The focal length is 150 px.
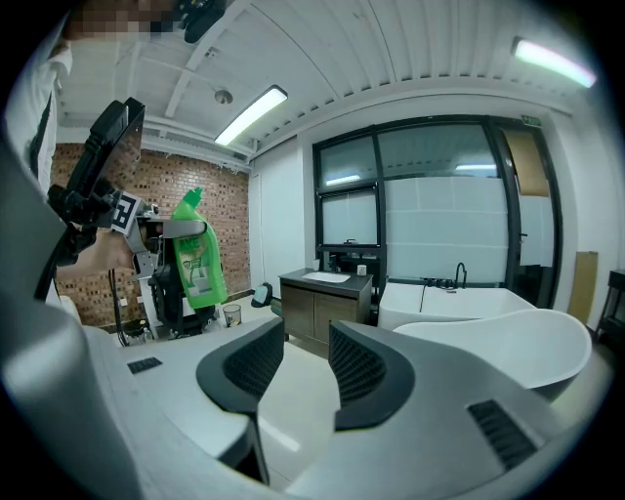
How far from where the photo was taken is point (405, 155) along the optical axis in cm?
144.3

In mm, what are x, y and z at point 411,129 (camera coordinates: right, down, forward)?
(1277, -1501, 1338)

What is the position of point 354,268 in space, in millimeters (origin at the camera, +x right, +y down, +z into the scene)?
(607, 255, 1930)

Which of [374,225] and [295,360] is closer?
[295,360]

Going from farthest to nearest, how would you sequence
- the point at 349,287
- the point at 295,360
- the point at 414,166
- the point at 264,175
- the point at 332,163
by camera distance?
the point at 264,175
the point at 332,163
the point at 414,166
the point at 295,360
the point at 349,287

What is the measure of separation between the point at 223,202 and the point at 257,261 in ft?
3.825

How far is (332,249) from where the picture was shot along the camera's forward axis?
198.9 cm

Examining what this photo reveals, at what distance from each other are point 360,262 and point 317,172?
1.442 meters

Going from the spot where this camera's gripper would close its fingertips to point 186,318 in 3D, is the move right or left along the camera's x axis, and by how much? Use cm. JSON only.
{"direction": "left", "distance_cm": 95.1}

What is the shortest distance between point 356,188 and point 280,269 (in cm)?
155.7

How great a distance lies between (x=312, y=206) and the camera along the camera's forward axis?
2030 millimetres

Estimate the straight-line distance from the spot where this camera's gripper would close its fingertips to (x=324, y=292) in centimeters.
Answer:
105.9

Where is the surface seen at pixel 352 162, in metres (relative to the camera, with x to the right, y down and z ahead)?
(0.584, -1.191, 1.835)

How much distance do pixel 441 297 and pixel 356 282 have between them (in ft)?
3.348

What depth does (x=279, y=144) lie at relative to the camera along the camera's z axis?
206.4cm

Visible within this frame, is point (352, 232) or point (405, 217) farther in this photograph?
point (352, 232)

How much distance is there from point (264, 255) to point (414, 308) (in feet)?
7.360

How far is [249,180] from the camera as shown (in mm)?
2555

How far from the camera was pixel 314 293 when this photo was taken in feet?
3.818

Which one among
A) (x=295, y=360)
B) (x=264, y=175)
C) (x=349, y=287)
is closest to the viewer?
(x=349, y=287)

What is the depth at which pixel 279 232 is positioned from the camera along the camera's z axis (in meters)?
2.169

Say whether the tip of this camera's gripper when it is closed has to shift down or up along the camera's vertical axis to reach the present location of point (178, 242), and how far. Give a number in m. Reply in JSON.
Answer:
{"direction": "up", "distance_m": 0.065}

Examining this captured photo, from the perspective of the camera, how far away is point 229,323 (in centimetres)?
162.8

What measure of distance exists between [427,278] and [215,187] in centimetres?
322.5

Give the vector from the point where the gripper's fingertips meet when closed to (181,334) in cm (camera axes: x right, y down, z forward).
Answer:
(-99.2, 61.3, 73.7)

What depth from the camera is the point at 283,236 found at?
2130 millimetres

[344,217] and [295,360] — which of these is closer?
[295,360]
